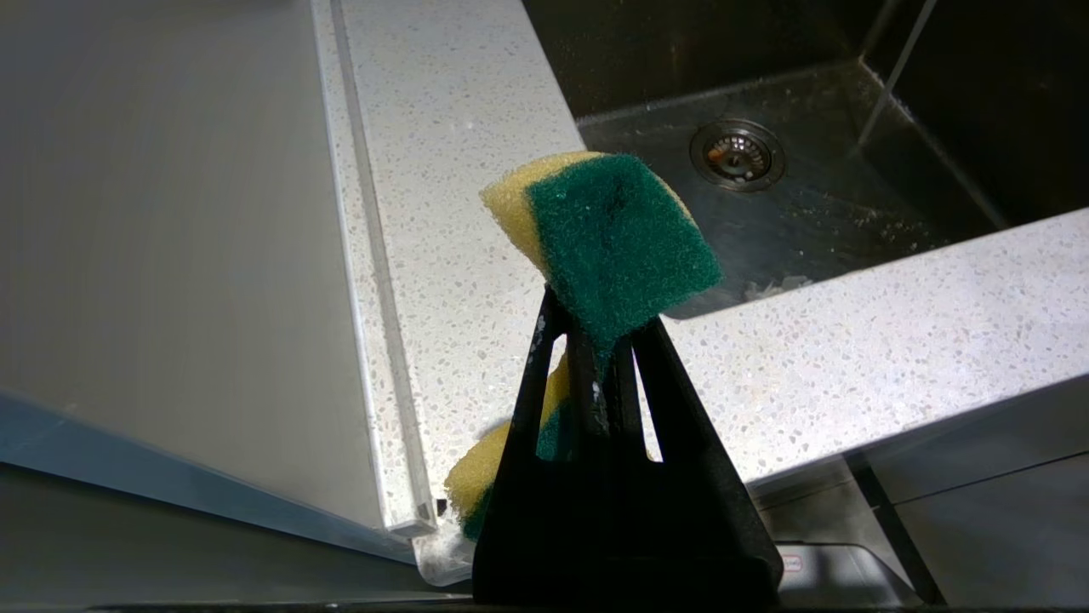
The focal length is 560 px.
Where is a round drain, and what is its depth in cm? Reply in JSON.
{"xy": [735, 150], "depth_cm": 70.3}
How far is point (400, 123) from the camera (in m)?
0.430
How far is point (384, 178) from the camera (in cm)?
40.7
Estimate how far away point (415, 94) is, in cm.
44.2
